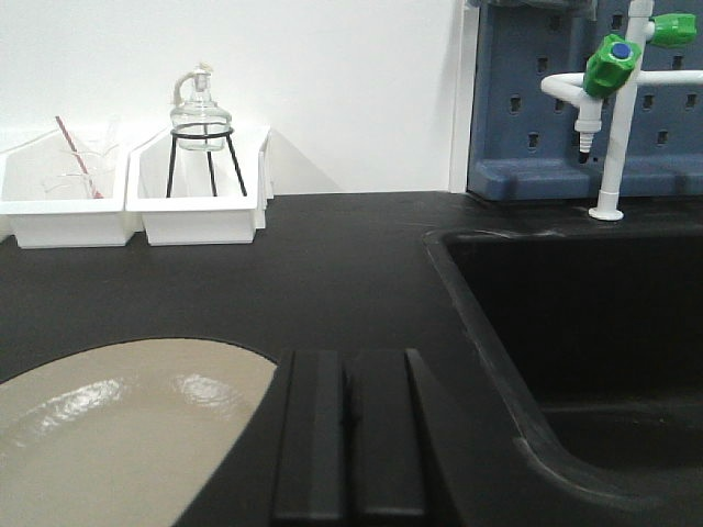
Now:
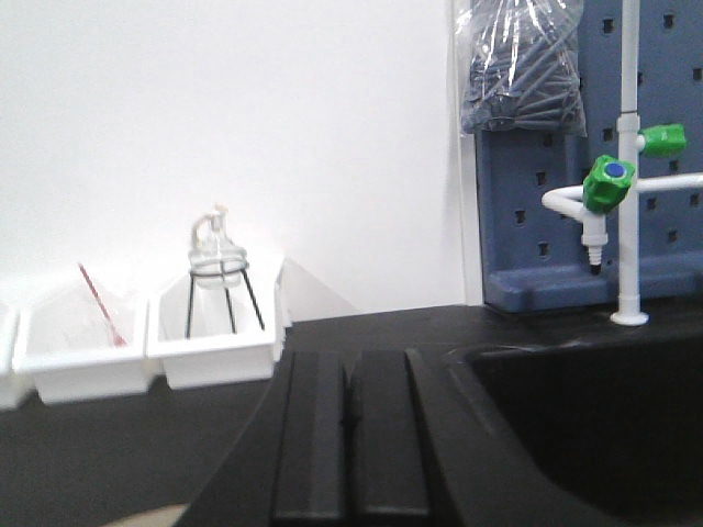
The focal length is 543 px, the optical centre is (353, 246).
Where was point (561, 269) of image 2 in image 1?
[547, 162]
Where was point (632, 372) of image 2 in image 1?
[599, 264]
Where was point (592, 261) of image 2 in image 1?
[582, 149]
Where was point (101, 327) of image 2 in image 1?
[79, 179]
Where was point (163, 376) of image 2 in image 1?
[142, 231]
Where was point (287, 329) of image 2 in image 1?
[268, 200]
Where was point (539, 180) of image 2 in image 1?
[540, 66]
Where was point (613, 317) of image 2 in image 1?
[590, 212]
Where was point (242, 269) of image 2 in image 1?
[225, 133]
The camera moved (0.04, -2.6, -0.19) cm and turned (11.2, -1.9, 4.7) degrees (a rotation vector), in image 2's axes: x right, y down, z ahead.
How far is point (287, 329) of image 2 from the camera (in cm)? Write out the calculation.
In image 1: (268, 200)
Lens distortion: small
Without the rotation = (268, 200) rotated by (-11.2, 1.9, -4.7) degrees = (287, 313)
Shift in y = 313 - 329 = -16 px
Pixels from centre = 313 - 246 = 67 px
Depth = (focal length × move down - pixels from centre × move ahead) / shift = (543 × (-2.6) - 67 × (-0.19)) / (-16) = (-1411.8 - (-12.73)) / (-16) = -1399.07 / (-16) = 87.4 cm
